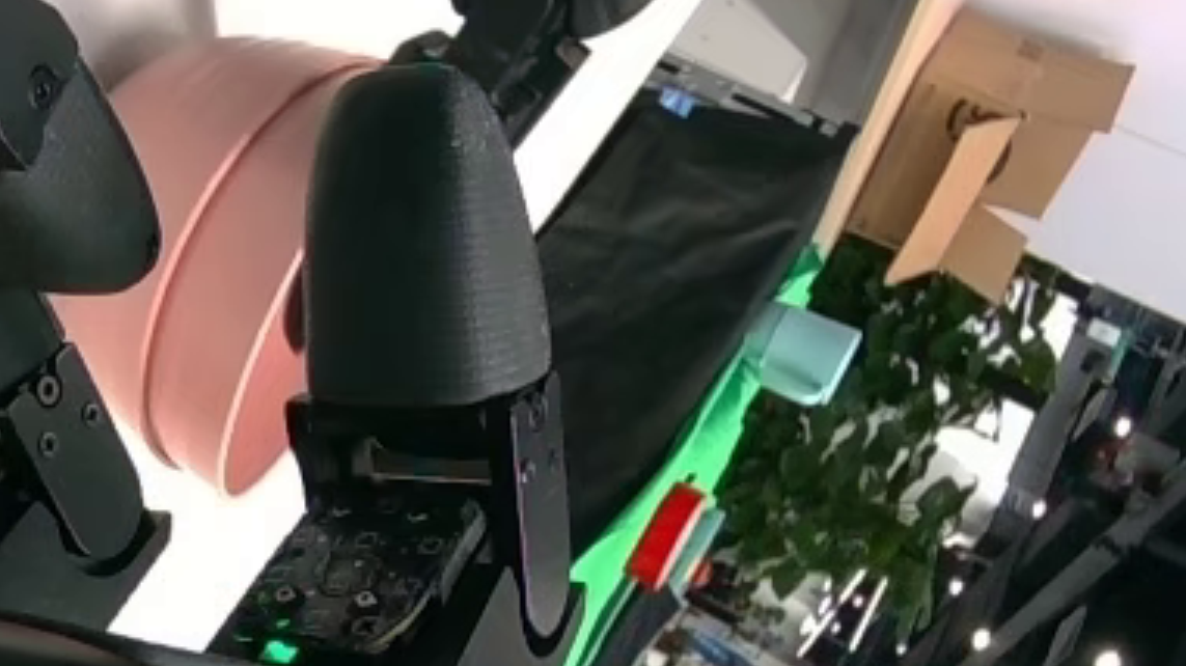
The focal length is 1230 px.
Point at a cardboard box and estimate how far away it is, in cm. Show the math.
Position in the image: (1007, 107)
Edge pixels: (922, 274), (1046, 41)
Apparent size = √((1046 − 922)² + (274 − 41)²) = 264 px
Physical size ≈ 43.6 cm
Depth = focal length × physical size / apparent size = 1230 × 43.6 / 264 = 203.1 cm
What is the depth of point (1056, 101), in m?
2.035
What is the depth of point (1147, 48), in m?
2.025
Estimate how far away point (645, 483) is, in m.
1.009
